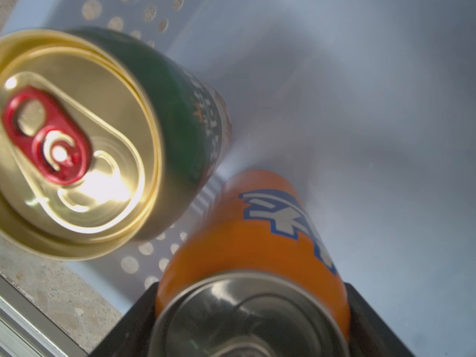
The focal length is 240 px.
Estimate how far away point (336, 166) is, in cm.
16.8
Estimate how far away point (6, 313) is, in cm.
21.2
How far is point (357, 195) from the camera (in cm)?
17.0
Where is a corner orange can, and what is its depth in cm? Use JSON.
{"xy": [253, 251], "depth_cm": 6.8}
